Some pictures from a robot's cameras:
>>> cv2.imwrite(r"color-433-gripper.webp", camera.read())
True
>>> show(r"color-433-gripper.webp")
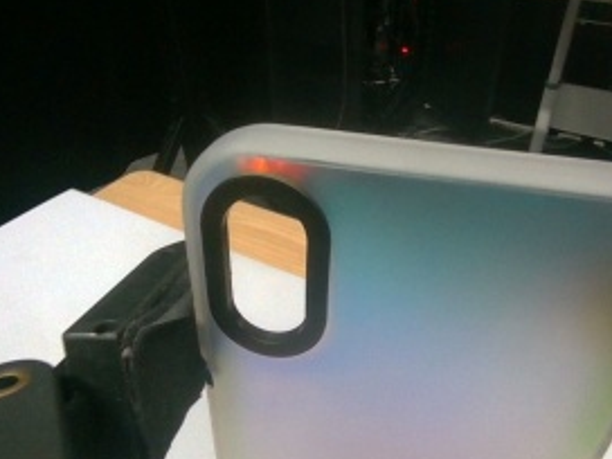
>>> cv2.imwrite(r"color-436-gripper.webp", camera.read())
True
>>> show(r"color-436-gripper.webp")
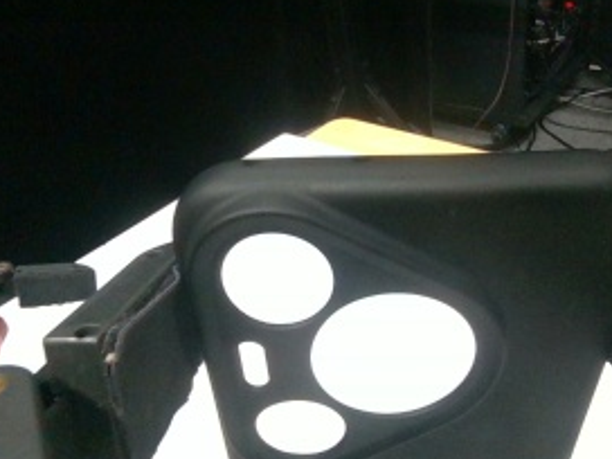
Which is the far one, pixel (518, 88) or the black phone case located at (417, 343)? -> Pixel (518, 88).
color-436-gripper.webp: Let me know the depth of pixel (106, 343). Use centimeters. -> 6.7 centimeters.
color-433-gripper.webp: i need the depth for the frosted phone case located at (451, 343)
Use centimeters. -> 7.0 centimeters.
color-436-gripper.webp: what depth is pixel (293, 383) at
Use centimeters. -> 8.6 centimeters.
